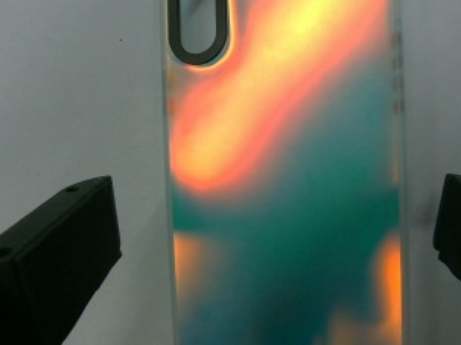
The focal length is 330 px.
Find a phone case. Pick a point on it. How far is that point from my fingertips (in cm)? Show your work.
Where the fingertips would meet: pixel (277, 184), depth ≈ 11.4 cm
Phone case: pixel (283, 81), depth ≈ 10.9 cm
Forward = object depth - fingertip depth = 10.9 - 11.4 = -0.5 cm
Right of the fingertips ≈ 0.2 cm
Down from the fingertips ≈ -3.4 cm
Distance = sqrt(forward^2 + right^2 + down^2) = sqrt((-0.5)^2 + 0.2^2 + (-3.4)^2) = 3.4 cm
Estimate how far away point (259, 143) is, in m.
0.097
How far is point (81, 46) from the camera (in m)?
0.129
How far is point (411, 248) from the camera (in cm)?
10.3
